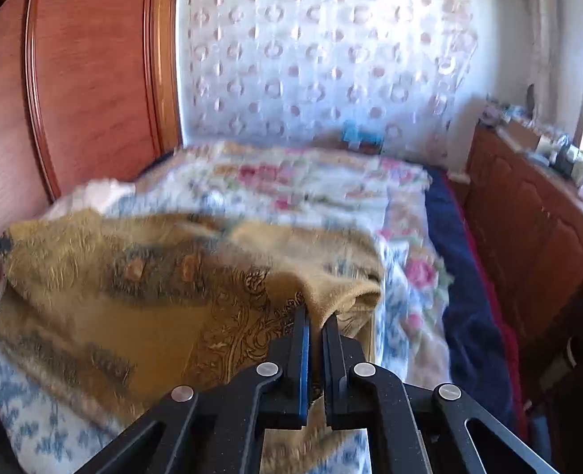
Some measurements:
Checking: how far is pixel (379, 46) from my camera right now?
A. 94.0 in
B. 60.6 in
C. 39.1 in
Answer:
B
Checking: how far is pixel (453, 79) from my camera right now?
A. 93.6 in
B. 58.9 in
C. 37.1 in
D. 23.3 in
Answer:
B
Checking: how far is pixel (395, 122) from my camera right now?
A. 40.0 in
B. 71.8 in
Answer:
B
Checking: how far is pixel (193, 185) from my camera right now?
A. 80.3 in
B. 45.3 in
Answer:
B
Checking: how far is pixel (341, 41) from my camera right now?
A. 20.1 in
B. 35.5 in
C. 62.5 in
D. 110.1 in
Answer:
C
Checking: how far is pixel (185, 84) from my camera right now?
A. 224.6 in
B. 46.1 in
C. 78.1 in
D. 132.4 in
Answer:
C
